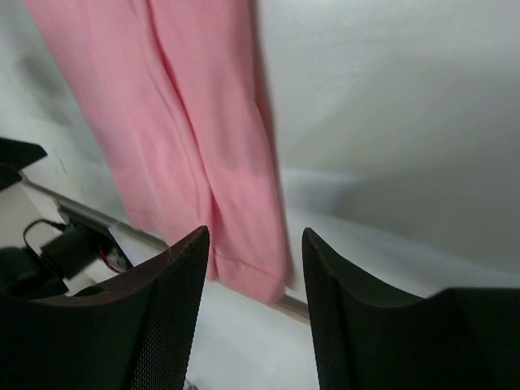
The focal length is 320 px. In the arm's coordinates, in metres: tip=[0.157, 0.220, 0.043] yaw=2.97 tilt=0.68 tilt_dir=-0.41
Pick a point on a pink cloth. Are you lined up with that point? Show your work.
Pink cloth: pixel (158, 72)
Spot straight below the gripper: (290, 200)
Gap right in the picture ≈ -0.082 m
Gap up in the picture ≈ 0.051 m
Picture right, in the arm's axes = (cos(yaw), sin(yaw)) = (cos(2.97), sin(2.97)) = (-0.985, 0.171)
Picture up, in the arm's axes = (-sin(yaw), cos(yaw)) = (-0.171, -0.985)
Move = gap right * picture right + gap up * picture up = -0.082 * (-0.985, 0.171) + 0.051 * (-0.171, -0.985) = (0.072, -0.064) m
Target = tip + move = (0.157, 0.220) + (0.072, -0.064) = (0.229, 0.156) m
Length of the move = sqrt(0.072^2 + (-0.064)^2) = 0.096 m
Lined up (within 0.02 m)? 0.096 >= 0.02, so no
